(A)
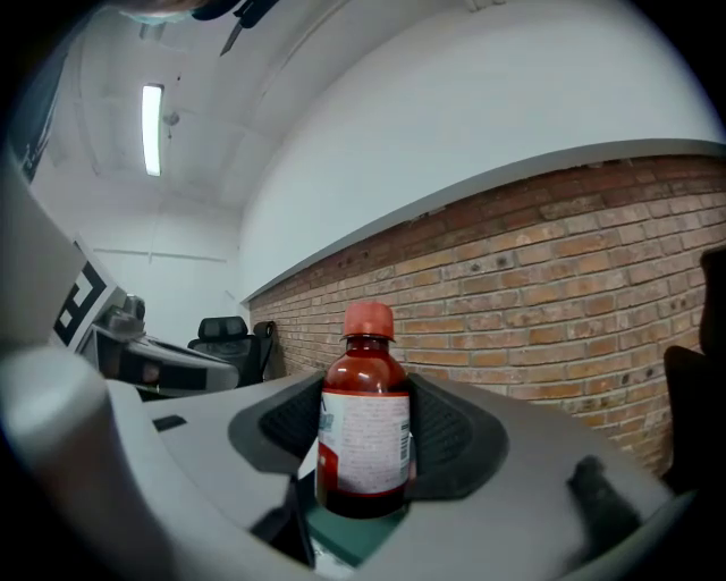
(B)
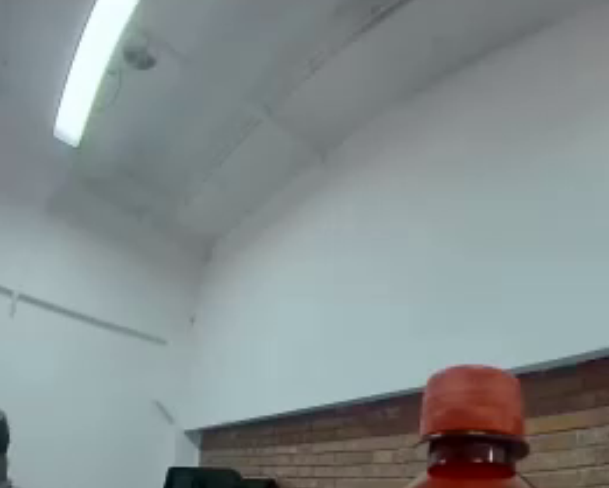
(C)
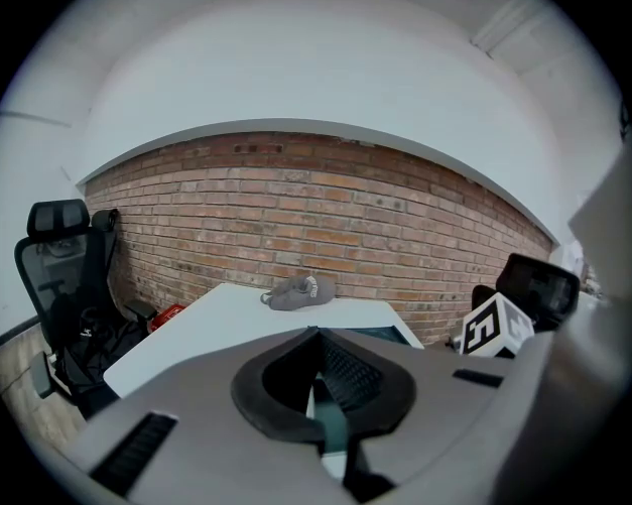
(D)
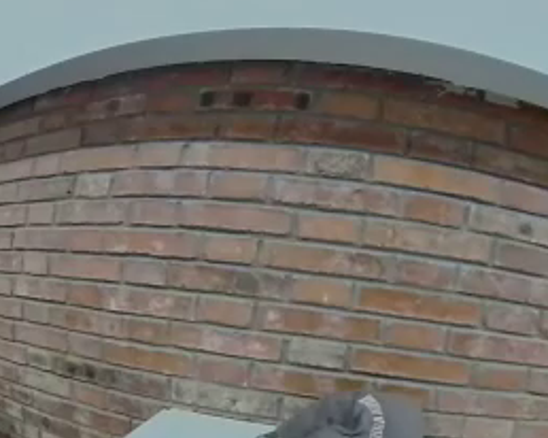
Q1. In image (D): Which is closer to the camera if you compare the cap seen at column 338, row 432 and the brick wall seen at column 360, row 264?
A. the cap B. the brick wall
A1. A

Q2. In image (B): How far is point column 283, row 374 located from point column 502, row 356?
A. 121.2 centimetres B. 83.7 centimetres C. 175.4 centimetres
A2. A

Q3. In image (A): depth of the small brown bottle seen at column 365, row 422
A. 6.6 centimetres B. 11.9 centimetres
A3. A

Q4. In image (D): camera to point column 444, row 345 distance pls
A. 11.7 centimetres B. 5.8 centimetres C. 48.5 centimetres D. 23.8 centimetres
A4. C

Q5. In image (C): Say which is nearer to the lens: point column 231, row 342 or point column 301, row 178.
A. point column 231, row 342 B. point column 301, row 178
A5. A

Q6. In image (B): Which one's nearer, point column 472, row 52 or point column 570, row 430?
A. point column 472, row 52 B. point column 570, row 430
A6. B

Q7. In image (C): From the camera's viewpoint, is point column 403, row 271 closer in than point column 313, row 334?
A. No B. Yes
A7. A

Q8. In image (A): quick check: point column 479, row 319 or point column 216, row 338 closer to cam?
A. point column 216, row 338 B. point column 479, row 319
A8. B

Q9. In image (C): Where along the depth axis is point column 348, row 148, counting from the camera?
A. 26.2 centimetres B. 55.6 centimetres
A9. B

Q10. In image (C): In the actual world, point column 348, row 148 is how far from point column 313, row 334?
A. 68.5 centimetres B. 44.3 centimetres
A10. A

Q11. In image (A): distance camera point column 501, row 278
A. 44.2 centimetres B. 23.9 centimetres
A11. A

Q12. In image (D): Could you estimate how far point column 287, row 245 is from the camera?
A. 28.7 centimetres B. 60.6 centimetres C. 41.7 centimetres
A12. B

